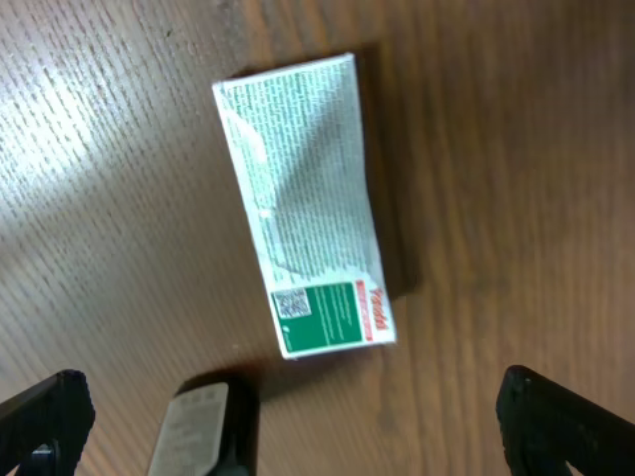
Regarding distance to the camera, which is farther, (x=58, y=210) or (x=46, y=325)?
(x=46, y=325)

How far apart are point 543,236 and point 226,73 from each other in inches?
6.35

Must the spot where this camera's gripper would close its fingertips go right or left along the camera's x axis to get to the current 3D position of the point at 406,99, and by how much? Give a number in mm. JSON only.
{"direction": "right", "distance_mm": 44}

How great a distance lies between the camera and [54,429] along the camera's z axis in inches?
3.08

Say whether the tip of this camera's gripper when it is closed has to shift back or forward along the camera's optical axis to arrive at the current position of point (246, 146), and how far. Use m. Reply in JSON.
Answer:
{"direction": "forward", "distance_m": 0.059}

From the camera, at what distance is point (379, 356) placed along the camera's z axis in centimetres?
23.4

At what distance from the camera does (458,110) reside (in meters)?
0.181

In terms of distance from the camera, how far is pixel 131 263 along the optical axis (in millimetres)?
199

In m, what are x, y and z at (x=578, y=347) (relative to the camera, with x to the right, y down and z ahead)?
(0.140, 0.059, 0.241)

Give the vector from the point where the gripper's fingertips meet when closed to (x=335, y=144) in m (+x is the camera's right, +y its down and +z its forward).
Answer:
(0.014, -0.067, 0.060)

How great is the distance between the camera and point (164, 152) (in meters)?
0.178

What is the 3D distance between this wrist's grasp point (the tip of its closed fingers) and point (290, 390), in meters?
0.155

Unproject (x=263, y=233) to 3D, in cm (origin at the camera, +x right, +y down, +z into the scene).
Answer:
(-2.1, -0.2, 16.9)

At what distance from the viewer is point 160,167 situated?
0.181m

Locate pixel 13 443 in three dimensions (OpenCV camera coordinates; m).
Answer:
(-0.050, 0.034, 0.067)

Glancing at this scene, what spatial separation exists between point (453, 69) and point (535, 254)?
99 mm

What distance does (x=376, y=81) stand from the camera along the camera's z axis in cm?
17.3

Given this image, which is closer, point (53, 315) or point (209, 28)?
point (209, 28)

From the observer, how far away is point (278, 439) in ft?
0.844

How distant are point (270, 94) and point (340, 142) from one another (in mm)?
30

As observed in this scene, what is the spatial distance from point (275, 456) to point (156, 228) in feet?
0.538

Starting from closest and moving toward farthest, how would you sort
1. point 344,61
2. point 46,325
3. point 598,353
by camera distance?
point 344,61 < point 46,325 < point 598,353

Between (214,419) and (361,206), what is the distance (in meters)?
0.125

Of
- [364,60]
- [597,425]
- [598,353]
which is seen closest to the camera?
[597,425]

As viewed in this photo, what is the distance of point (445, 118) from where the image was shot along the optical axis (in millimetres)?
182

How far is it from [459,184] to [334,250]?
0.221ft
